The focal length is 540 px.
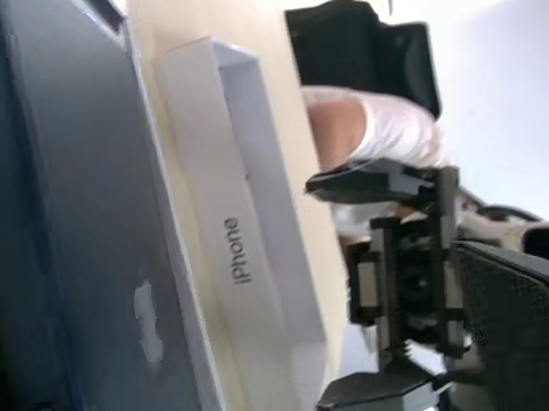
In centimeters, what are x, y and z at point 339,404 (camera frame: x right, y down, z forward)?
(2.4, 7.5, 20.3)

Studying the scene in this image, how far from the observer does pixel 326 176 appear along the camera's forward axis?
0.206m

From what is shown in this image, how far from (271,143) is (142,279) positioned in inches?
10.46

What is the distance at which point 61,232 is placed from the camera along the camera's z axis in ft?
0.210

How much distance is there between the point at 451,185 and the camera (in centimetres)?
23.5

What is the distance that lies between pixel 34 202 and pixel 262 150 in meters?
0.296

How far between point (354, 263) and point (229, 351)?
8.1cm

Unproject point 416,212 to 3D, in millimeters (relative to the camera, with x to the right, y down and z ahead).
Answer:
(62, 3, 243)

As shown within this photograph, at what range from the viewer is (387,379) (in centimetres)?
21.5

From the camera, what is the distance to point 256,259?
0.923ft

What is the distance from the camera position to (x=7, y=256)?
5.8cm

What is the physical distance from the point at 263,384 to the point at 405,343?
9.0 cm

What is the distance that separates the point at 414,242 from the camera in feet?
0.771

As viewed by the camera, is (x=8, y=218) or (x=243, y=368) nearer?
(x=8, y=218)

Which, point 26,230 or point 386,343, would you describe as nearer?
point 26,230

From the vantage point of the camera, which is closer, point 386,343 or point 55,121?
point 55,121

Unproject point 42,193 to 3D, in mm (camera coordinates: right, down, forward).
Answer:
(-27, -1, 61)

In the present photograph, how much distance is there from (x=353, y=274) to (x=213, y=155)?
0.306ft

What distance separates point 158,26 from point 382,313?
178mm

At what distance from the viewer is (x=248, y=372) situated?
278 millimetres

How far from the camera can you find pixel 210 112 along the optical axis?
27.5cm
